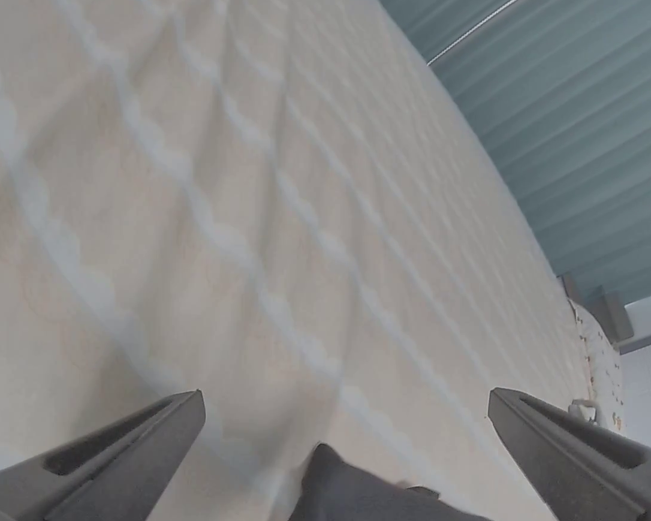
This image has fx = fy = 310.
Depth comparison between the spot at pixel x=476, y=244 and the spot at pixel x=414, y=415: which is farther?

My answer is the spot at pixel x=476, y=244.

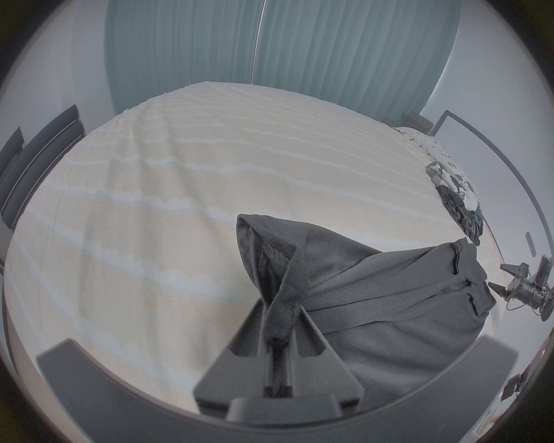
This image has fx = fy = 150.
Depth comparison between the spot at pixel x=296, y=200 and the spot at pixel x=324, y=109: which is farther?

My answer is the spot at pixel x=324, y=109.

